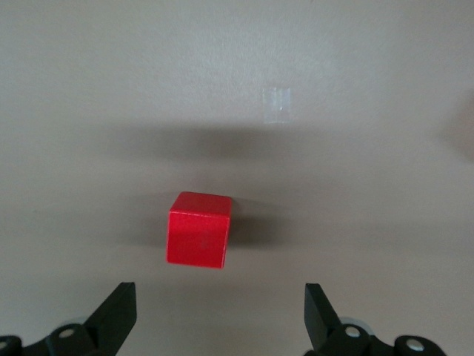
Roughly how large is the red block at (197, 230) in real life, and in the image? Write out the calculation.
Real size: about 6.5 cm
Edges: (194, 265), (202, 193)
Size in the image = sqrt((202 - 194)^2 + (265 - 193)^2) = 72 px
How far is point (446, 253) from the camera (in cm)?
29.4
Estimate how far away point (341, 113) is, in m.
0.26
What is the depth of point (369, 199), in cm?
27.8
